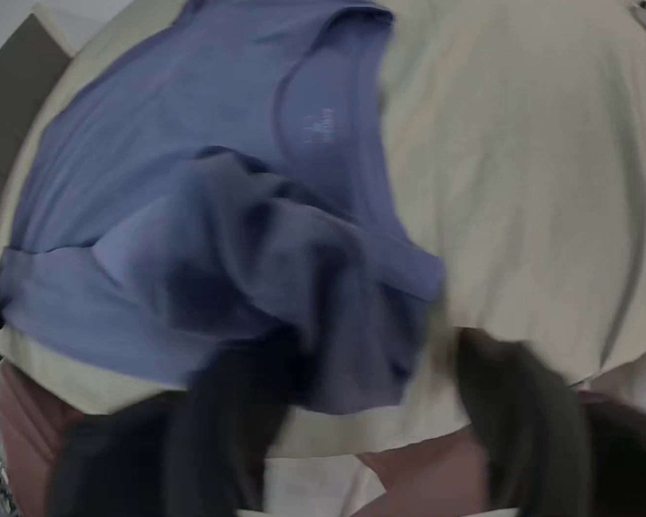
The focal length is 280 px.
Say how much deeper the point at (283, 42) sits than the point at (608, 142).
1) 3.3 in
2) 5.6 in
3) 1.1 in
4) 1.9 in
Answer:
1
Say whether the point at (448, 363) is located less than 7.1 in from the camera that shot this.
1) Yes
2) No
Answer:
1
Could you estimate how far the point at (413, 328) is from the camera?
1) 9.5 in
2) 4.5 in
Answer:
2
Which has the larger distance to the camera, the point at (161, 187) or the point at (400, 253)?
1) the point at (161, 187)
2) the point at (400, 253)
Answer:
1
Please compute the straight-line distance between the point at (413, 328) and the point at (448, 363).
1) 0.9 in
2) 1.8 in
3) 3.6 in
4) 0.4 in
Answer:
1
